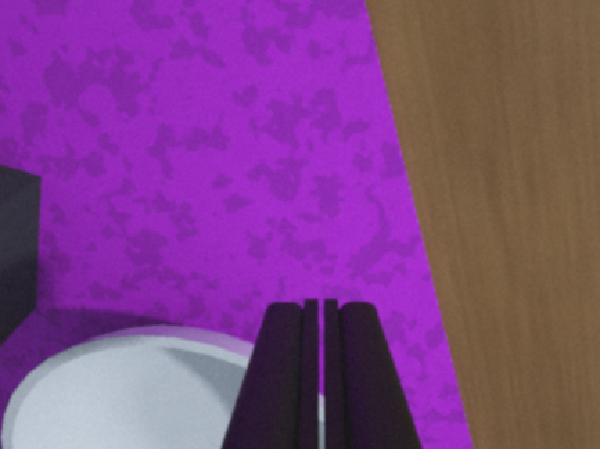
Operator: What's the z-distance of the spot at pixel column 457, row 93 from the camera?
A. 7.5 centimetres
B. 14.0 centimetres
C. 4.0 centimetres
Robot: B.
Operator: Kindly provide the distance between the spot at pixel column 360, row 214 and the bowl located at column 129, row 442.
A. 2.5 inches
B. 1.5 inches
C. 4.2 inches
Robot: C.
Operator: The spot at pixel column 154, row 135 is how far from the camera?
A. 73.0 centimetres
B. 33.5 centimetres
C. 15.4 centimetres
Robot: C.
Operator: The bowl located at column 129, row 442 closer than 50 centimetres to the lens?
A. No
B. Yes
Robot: B.
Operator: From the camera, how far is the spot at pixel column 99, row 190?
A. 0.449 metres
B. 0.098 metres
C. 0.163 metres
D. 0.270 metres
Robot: C.
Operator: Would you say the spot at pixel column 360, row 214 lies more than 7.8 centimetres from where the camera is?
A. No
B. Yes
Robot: B.
